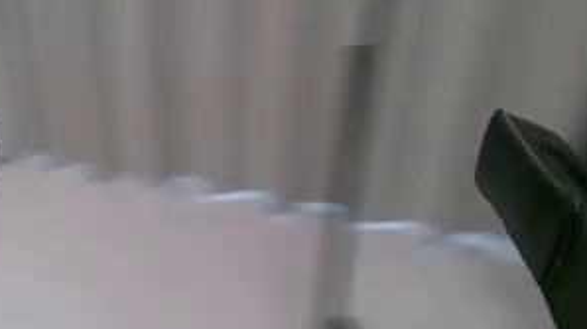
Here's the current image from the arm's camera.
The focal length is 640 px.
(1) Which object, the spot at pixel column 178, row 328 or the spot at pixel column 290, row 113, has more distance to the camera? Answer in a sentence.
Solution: Of the spot at pixel column 178, row 328 and the spot at pixel column 290, row 113, the one farther from the camera is the spot at pixel column 290, row 113.
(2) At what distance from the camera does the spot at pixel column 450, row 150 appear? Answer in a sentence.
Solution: The camera sees the spot at pixel column 450, row 150 at a depth of 1.60 meters.
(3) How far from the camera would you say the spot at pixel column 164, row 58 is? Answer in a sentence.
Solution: From the lens, the spot at pixel column 164, row 58 is about 1.60 meters away.
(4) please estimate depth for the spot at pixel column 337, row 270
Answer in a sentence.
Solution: The z-distance from the camera to the spot at pixel column 337, row 270 is 1.59 meters.
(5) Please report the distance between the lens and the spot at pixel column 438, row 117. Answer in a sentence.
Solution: Seen from the camera, the spot at pixel column 438, row 117 lies at a depth of 1.56 meters.
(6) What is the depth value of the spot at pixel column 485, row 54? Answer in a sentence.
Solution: The spot at pixel column 485, row 54 is at a depth of 1.47 meters.
